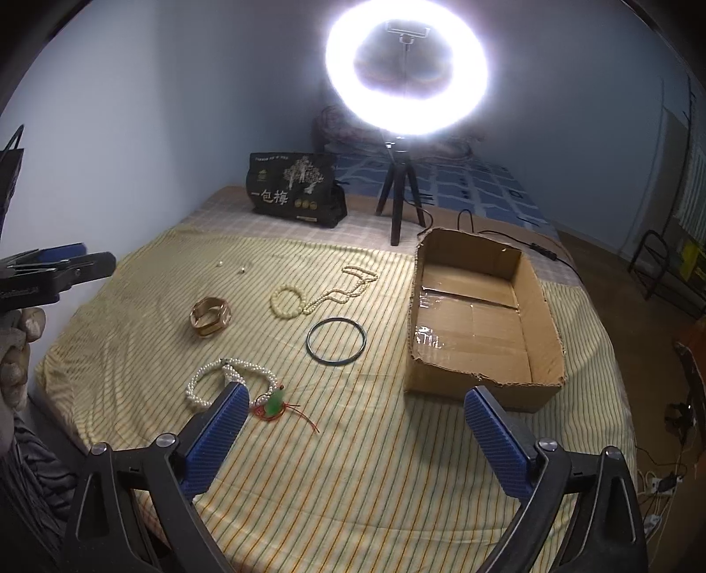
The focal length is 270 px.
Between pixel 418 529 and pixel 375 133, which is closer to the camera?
pixel 418 529

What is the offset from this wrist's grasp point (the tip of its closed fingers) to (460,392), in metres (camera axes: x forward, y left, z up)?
(0.101, -0.097, -0.043)

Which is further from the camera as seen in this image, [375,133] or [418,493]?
[375,133]

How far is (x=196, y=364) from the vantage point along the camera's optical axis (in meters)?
0.29

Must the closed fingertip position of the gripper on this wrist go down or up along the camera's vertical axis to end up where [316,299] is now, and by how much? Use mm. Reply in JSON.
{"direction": "up", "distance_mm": 47}

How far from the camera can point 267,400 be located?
25.8cm

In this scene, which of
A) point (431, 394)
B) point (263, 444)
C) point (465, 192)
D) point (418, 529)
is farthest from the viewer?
point (465, 192)

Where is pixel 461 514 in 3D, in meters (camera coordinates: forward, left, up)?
(0.173, -0.093, -0.183)

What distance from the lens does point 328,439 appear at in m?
0.23

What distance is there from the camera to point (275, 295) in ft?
1.21

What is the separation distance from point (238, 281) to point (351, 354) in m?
0.22

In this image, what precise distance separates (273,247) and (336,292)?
174mm

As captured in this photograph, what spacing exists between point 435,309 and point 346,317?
0.12 metres

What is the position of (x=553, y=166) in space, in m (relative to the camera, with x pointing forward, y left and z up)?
(1.203, -1.255, 0.889)

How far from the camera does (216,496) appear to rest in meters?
0.18

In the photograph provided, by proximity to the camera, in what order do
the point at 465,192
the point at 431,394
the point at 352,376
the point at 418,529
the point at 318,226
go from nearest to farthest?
1. the point at 418,529
2. the point at 431,394
3. the point at 352,376
4. the point at 318,226
5. the point at 465,192

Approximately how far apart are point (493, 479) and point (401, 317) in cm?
22.5

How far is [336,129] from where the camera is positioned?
1.05 metres

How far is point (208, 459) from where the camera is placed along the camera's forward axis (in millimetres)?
67

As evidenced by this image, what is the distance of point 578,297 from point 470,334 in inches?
10.77

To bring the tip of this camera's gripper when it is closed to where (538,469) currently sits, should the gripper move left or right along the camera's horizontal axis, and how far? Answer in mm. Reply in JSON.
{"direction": "right", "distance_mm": 51}

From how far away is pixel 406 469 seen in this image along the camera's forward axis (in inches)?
8.20

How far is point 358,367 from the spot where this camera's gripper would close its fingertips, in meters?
0.17

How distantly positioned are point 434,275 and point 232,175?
708 mm

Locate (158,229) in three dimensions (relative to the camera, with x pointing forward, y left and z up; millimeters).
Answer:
(520, 486, 189)

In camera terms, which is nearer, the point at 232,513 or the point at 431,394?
the point at 232,513

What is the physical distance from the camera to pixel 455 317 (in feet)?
1.12
